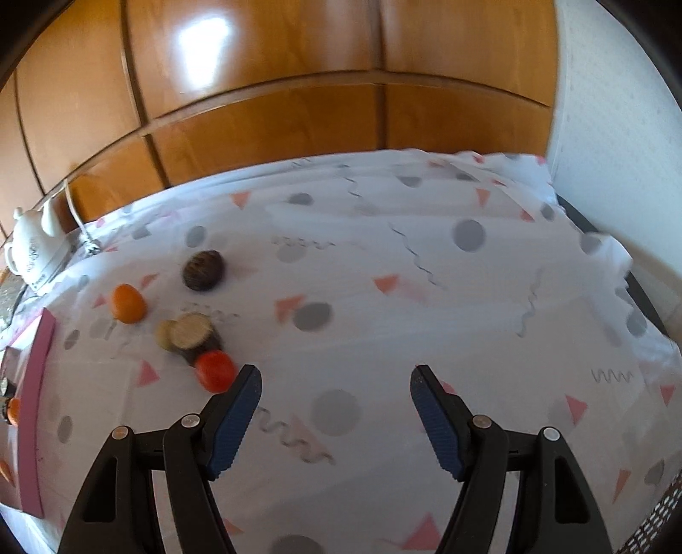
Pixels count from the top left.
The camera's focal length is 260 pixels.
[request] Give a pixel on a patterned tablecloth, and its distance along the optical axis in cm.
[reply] <384, 264>, 23.4 centimeters
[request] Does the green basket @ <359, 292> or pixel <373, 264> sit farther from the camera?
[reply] No green basket in view, so I can't say.
